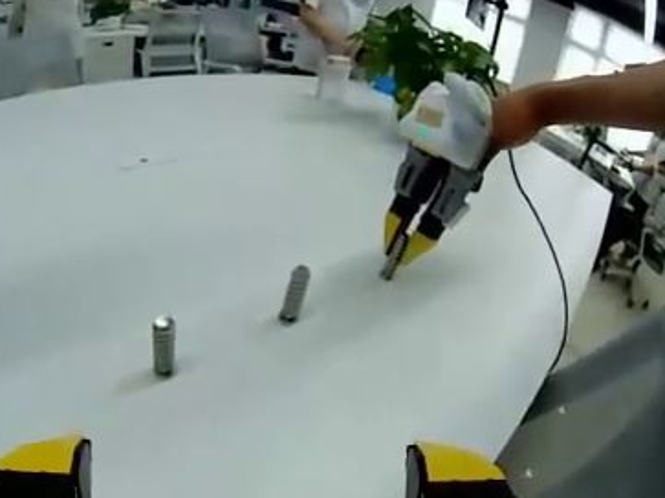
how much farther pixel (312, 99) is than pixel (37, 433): 90.4 centimeters.
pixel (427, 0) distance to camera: 521.4 centimeters.
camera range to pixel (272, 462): 22.8 centimeters.
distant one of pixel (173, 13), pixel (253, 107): Pixel (173, 13).
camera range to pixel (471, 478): 8.6 centimeters.
